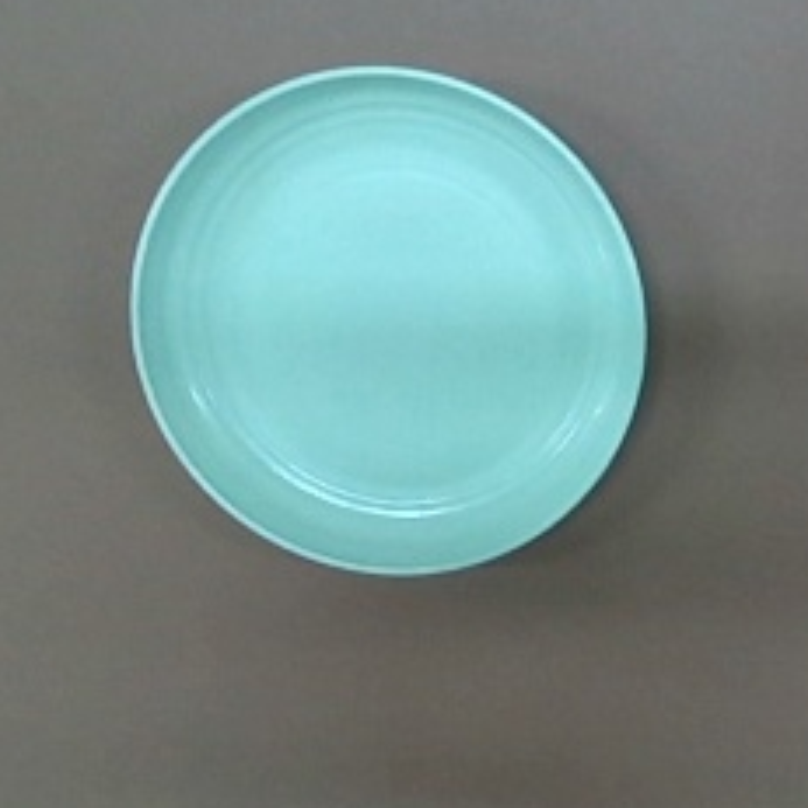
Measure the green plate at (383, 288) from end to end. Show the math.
Real size ≈ 19.6 cm
Edge pixels: (134, 320), (645, 320)
Size in the image = 645 − 134 = 511 px
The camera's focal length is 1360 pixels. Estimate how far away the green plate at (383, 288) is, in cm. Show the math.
Distance from the camera = focal length × real size ÷ size in the image = 1360 × 19.6 ÷ 511 = 52.2 cm
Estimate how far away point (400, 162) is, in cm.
52.0
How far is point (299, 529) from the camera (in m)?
0.548
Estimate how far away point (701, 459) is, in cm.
55.4
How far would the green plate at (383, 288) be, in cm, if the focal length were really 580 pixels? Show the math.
Distance from the camera = focal length × real size ÷ size in the image = 580 × 19.6 ÷ 511 = 22.2 cm
